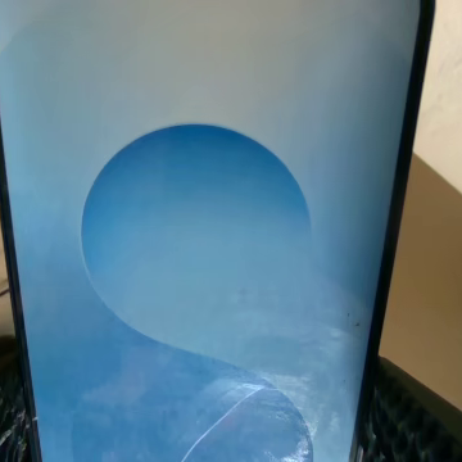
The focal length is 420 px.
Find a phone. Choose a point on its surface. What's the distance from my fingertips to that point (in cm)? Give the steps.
Where the fingertips would meet: at (195, 378), depth ≈ 9.5 cm
Phone: at (203, 121), depth ≈ 7.4 cm
Ahead = object depth − fingertip depth = 7.4 − 9.5 = -2.1 cm
Right of the fingertips ≈ 0.2 cm
Down from the fingertips ≈ -5.3 cm
Straight-line distance = √(ahead² + right² + down²) = √((-2.1)² + 0.2² + (-5.3)²) = 5.7 cm
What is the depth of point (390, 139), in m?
0.07
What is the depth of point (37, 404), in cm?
8.9
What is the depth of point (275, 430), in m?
0.09
